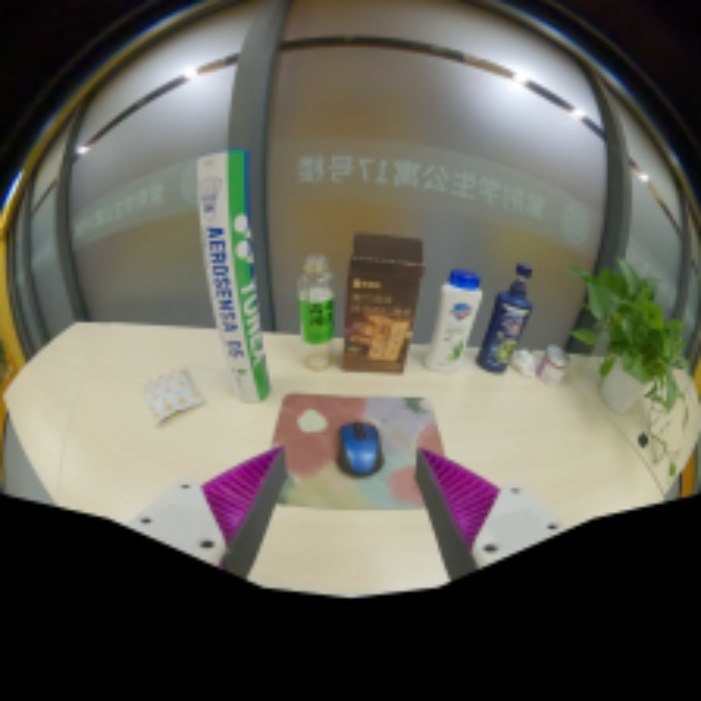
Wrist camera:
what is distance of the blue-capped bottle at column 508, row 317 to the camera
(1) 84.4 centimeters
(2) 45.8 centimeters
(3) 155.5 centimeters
(2)
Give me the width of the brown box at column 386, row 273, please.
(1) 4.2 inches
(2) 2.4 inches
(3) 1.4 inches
(1)
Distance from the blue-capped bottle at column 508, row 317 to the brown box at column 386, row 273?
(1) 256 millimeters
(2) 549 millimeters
(1)
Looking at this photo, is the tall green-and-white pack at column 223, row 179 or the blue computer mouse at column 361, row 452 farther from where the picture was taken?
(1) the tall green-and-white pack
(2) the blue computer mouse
(2)
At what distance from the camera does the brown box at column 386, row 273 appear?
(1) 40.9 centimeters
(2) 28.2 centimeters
(1)
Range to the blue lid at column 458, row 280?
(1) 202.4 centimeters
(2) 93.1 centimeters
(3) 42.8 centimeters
(3)
